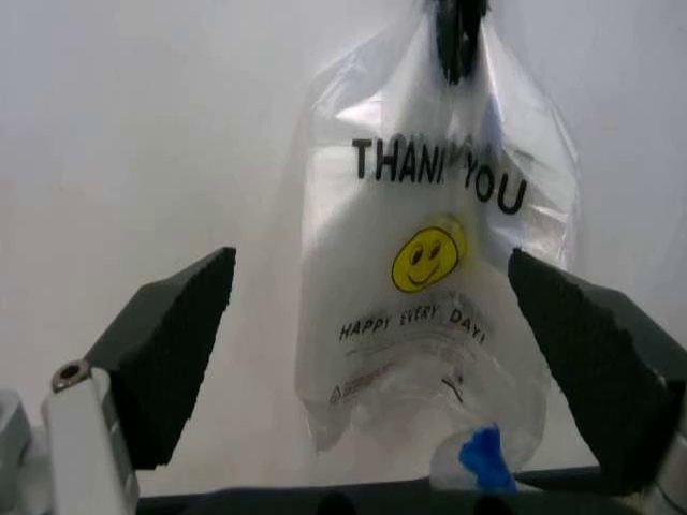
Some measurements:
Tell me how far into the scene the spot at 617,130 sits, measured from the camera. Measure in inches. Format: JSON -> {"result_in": 17.1}
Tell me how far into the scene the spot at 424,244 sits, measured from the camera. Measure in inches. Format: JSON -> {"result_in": 15.5}
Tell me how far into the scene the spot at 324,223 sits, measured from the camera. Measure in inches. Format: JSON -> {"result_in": 12.8}
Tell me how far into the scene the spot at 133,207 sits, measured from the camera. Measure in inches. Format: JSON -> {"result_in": 14.6}
